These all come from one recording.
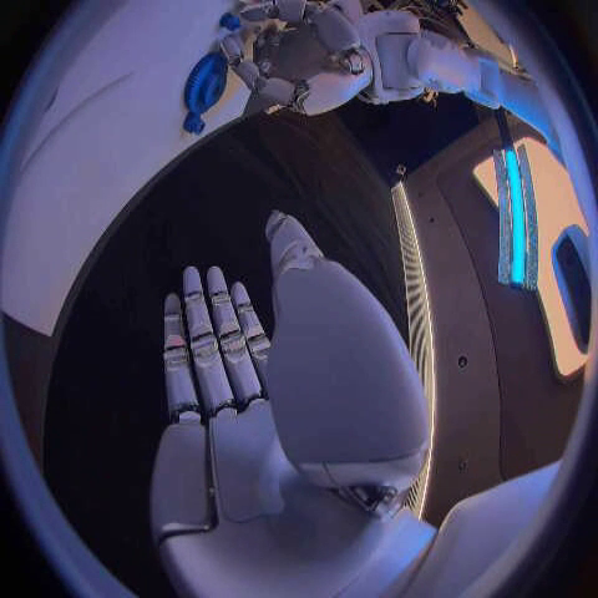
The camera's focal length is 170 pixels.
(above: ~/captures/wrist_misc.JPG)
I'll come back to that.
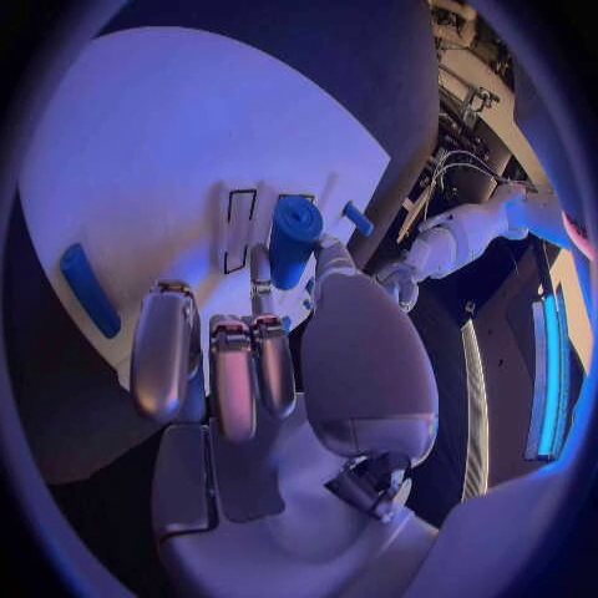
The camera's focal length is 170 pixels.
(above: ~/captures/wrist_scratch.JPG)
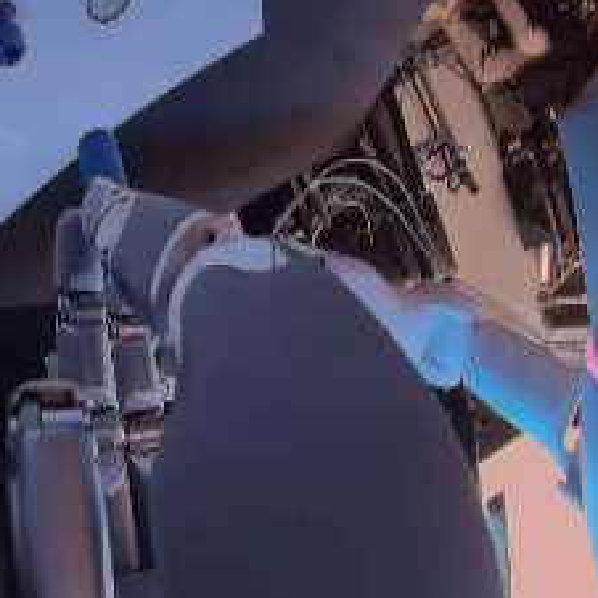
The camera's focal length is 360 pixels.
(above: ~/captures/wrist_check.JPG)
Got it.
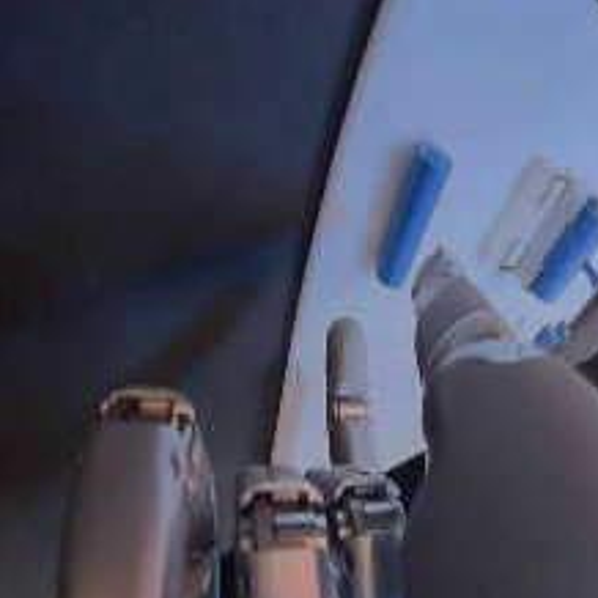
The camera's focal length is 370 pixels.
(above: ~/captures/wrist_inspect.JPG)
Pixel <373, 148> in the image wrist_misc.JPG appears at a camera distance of 2.0 m.
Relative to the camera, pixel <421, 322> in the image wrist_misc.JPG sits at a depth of 1.5 m.
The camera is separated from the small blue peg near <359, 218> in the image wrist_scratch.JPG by 0.2 m.
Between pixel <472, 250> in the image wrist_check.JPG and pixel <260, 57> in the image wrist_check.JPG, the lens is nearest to pixel <260, 57> in the image wrist_check.JPG.
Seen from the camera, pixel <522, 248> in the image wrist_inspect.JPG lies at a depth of 0.2 m.
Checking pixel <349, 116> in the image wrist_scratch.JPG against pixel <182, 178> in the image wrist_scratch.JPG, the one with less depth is pixel <182, 178> in the image wrist_scratch.JPG.
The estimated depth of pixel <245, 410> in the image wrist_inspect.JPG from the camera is 0.2 m.
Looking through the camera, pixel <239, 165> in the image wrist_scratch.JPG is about 0.1 m away.
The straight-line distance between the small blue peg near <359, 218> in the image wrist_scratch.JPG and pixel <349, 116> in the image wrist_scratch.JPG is 0.1 m.
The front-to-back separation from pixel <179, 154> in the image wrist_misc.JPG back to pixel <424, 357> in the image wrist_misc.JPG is 1.2 m.
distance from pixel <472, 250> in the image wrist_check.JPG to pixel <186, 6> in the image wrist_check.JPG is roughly 2.9 m
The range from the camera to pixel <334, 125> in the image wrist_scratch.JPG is 0.1 m.
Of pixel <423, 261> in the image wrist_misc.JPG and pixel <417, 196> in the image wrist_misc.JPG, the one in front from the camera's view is pixel <423, 261> in the image wrist_misc.JPG.
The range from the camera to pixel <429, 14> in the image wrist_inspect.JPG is 0.1 m.
